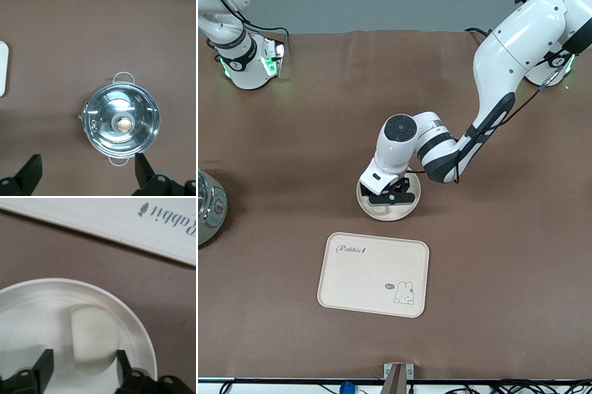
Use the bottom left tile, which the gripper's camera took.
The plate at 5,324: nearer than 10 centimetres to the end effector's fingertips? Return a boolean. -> true
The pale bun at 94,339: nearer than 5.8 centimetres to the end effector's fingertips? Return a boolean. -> true
